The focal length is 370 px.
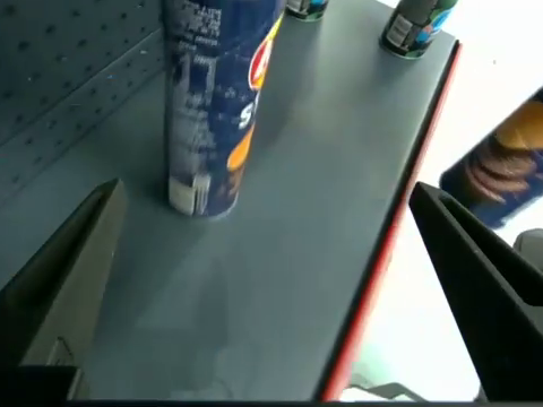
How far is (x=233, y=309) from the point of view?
286 mm

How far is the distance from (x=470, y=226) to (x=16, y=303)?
0.380 ft

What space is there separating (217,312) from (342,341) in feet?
0.32

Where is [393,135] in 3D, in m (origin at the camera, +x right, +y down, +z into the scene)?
(0.136, -0.077, 0.432)

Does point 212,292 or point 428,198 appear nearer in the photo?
point 428,198

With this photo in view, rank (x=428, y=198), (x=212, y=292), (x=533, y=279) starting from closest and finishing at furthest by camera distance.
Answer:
1. (x=533, y=279)
2. (x=428, y=198)
3. (x=212, y=292)

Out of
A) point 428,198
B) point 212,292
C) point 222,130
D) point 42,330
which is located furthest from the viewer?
point 212,292

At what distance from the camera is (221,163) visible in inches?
10.23

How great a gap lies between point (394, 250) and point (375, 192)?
59mm

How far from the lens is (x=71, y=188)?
0.32 metres

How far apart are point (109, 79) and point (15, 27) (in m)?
0.11

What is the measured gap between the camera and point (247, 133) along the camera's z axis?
0.822 feet

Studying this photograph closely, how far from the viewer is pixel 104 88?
1.140ft

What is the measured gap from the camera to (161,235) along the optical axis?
0.31m

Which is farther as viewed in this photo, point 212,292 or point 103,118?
point 103,118

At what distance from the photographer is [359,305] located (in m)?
0.31

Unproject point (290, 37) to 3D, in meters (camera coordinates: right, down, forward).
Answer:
(0.025, -0.227, 0.518)

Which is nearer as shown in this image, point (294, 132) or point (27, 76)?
point (27, 76)

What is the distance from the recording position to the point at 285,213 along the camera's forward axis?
0.34 m

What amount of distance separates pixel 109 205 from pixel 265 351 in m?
0.20

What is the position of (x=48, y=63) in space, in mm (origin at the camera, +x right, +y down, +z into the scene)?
(-172, -108, 275)

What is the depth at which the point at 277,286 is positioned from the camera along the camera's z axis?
303 millimetres

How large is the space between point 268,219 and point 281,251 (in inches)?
1.28
